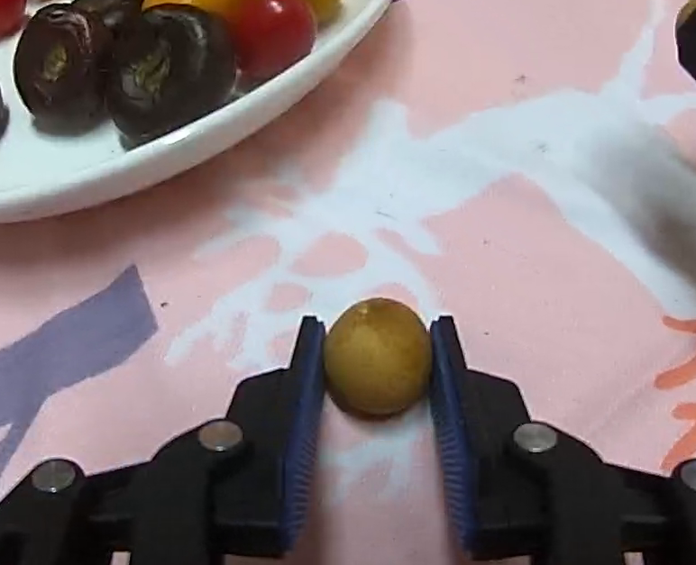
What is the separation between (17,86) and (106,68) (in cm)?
3.6

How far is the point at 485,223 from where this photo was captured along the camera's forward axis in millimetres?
151

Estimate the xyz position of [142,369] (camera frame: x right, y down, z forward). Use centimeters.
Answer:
(-5.2, 2.3, 13.3)

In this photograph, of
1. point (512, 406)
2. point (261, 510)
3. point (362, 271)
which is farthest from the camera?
point (362, 271)

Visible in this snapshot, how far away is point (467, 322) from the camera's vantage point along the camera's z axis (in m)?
0.14

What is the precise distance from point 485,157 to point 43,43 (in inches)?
5.86

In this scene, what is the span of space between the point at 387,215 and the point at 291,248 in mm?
28

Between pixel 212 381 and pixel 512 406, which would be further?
pixel 212 381

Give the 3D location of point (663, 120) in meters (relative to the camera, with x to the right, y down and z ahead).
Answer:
(0.110, -0.053, 0.164)

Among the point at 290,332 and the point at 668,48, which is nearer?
the point at 290,332

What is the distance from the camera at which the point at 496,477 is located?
0.255ft

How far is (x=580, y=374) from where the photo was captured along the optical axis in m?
0.12

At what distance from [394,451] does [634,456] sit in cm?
5.6

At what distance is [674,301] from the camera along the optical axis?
132mm

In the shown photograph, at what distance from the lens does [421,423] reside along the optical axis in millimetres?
124

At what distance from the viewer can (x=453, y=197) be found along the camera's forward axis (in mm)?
155

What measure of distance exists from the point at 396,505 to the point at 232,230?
0.281ft

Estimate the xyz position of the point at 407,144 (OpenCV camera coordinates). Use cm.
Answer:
(1.9, -4.3, 16.7)

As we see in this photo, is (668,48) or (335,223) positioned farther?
(668,48)

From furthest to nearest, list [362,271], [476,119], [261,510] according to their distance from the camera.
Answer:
[476,119]
[362,271]
[261,510]

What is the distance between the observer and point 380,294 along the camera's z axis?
0.14 meters

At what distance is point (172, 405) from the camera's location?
0.13 meters
